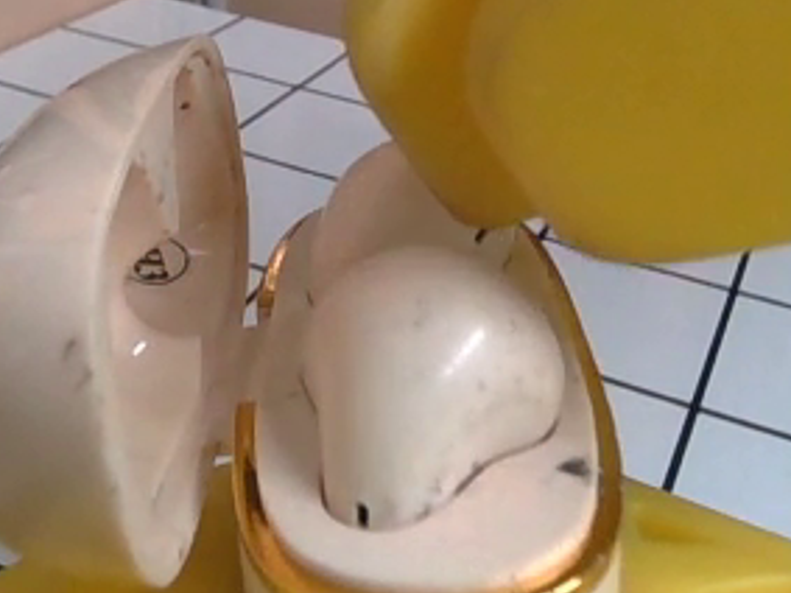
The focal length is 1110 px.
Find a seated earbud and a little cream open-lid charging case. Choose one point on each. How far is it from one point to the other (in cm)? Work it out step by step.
Seated earbud: at (431, 359), depth ≈ 5.9 cm
Little cream open-lid charging case: at (412, 420), depth ≈ 5.8 cm
Offset across the image ≈ 0.3 cm
Depth offset = 5.9 - 5.8 = 0.1 cm
Total distance = sqrt(offset across the image^2 + depth offset^2) = sqrt(0.3^2 + 0.1^2) = 0.3 cm
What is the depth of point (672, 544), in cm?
7.4
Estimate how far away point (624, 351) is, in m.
0.49
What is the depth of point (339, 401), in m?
0.06
